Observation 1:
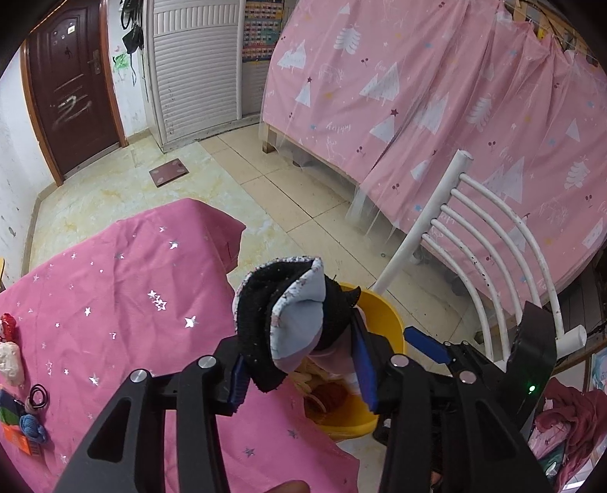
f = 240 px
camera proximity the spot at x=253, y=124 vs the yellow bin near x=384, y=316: the yellow bin near x=384, y=316
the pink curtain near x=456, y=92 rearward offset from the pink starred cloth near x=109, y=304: 47.2 cm
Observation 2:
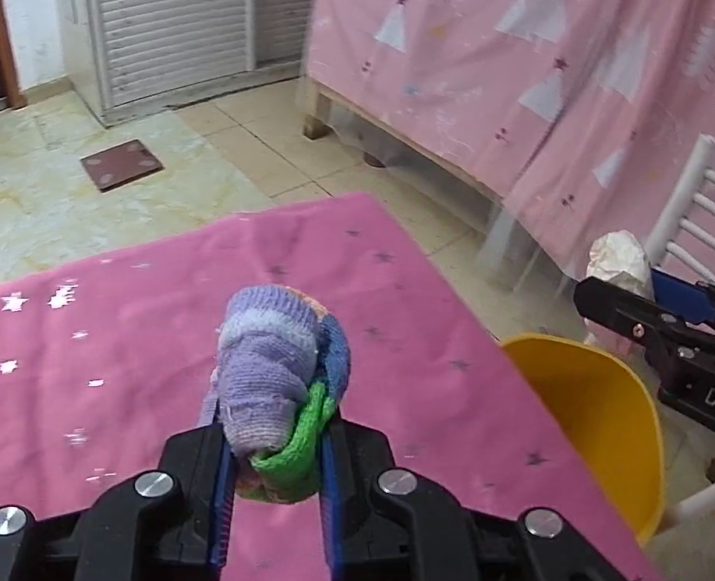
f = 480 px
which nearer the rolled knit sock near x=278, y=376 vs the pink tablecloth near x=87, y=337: the rolled knit sock
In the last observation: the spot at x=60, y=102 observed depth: 188.2 cm
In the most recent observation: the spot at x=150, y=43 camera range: 163.2 cm
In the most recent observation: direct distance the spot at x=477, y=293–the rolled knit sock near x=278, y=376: 134.7 cm
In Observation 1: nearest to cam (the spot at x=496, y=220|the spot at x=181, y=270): the spot at x=181, y=270
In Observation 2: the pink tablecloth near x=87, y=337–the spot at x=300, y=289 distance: 13.4 cm
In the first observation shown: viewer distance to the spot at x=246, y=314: 8.1 cm
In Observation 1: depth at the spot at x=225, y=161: 158.4 cm
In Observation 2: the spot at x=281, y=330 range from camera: 10.0 cm
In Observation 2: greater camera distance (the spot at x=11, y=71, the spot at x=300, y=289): the spot at x=11, y=71
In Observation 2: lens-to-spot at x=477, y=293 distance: 138.9 cm
